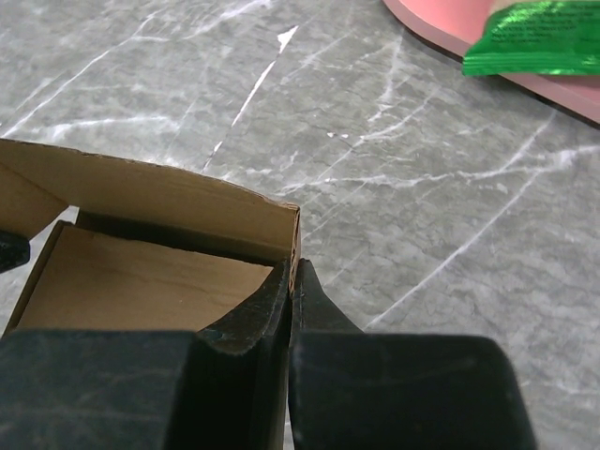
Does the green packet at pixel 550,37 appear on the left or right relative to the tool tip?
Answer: right
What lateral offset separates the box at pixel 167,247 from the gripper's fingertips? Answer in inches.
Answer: 2.2 inches to the left
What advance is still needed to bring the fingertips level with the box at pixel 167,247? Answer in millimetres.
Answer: 12 millimetres
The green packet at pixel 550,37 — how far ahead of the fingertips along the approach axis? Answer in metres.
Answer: 0.153 metres
